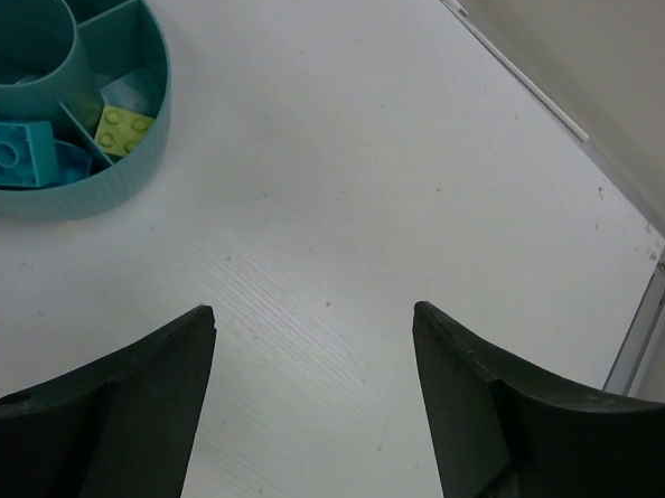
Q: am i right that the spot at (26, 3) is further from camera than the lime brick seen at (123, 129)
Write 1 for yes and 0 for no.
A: 0
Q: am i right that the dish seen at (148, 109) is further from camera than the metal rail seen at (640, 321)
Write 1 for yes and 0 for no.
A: 0
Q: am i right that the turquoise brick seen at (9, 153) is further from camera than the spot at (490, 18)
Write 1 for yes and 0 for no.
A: 0
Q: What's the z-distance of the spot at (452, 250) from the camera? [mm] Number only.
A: 410
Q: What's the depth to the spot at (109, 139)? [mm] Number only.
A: 279
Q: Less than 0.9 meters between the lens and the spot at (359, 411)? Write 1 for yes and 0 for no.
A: 1
